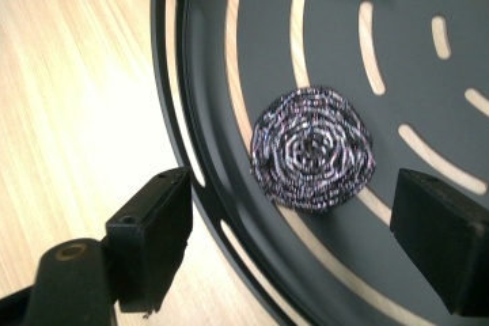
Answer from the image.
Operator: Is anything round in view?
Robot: Yes, there is.
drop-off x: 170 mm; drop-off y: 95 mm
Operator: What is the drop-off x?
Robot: The drop-off x is 170 mm.
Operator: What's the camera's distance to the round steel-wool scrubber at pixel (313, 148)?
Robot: Maybe 13.0 centimeters.
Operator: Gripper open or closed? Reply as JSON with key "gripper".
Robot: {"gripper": "open"}
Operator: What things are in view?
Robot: A dark, shiny coiled scrubber-like disc, a black slotted tray, a light wood-grain surface and black gripper jaws are in view.
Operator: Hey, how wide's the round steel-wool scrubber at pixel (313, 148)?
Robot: About 5.4 centimeters.
